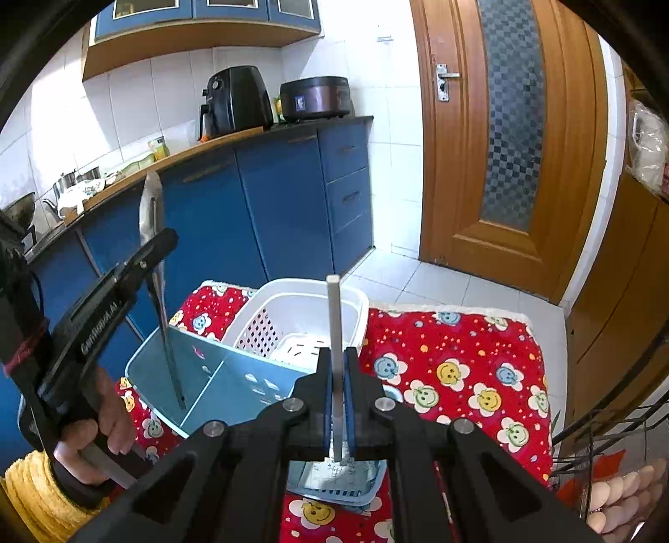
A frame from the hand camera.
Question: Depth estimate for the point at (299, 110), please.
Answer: approximately 89.8 centimetres

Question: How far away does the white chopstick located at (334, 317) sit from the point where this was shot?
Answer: approximately 9.2 centimetres

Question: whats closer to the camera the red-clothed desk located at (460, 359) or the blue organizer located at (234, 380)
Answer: the blue organizer

